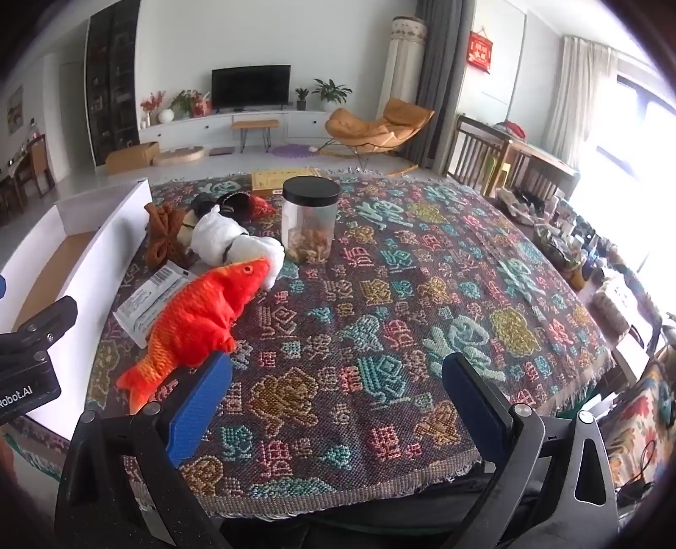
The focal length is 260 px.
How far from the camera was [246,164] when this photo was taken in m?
2.148

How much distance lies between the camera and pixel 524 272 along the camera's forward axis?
48.6 cm

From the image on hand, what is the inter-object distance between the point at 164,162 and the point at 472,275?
2.968 m

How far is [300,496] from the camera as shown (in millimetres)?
176

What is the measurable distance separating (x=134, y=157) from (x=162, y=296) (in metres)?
2.971

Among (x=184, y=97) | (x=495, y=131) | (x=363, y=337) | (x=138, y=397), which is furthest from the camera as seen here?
(x=184, y=97)

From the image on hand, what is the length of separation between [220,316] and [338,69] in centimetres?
316.8

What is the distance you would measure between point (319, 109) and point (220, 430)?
3.174m

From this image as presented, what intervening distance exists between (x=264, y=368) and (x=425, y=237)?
406mm

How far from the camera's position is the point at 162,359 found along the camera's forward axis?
0.754 feet

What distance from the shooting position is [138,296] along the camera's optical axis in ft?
0.937

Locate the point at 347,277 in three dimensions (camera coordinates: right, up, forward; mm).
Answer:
(15, -5, 404)

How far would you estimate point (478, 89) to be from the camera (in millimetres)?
1886

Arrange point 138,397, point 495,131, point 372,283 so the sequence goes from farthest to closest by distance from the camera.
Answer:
1. point 495,131
2. point 372,283
3. point 138,397

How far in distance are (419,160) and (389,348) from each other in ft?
9.029

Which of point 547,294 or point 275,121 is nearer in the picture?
point 547,294

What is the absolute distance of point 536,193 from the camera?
2497 mm

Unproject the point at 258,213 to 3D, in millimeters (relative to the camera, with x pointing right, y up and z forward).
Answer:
(-153, 119, 476)

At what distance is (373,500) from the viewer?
17.9 cm

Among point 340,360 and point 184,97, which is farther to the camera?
point 184,97

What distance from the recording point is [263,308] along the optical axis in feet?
1.119

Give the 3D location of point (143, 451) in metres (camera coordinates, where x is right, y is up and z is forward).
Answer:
(-0.051, -0.046, 0.042)
